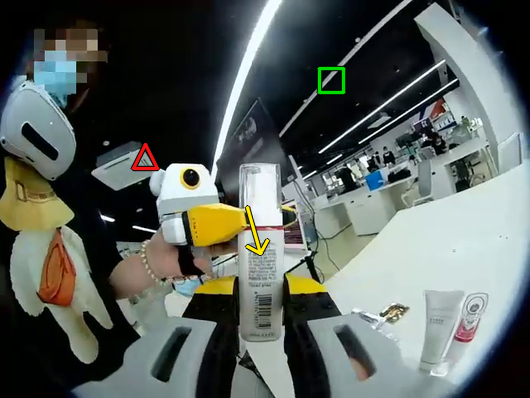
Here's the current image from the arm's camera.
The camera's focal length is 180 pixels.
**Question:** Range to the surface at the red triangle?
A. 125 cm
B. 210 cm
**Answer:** B

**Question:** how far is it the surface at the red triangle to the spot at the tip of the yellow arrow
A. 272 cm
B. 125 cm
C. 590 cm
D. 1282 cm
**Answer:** A

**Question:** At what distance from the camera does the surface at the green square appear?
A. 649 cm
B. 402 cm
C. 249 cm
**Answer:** C

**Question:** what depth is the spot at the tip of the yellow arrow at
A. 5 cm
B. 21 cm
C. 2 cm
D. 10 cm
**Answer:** D

